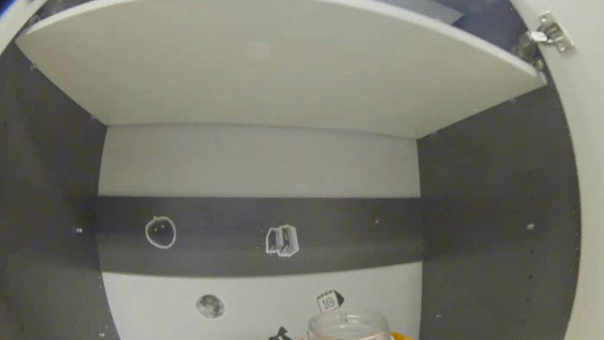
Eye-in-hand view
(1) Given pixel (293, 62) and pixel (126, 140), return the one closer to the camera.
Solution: pixel (293, 62)
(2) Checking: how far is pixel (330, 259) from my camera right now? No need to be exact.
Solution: approximately 37 centimeters
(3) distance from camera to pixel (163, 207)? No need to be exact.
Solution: approximately 34 centimeters
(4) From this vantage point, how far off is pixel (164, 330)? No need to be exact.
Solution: approximately 31 centimeters
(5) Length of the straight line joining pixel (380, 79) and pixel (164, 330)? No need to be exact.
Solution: approximately 47 centimeters
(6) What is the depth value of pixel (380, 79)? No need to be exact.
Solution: approximately 25 centimeters
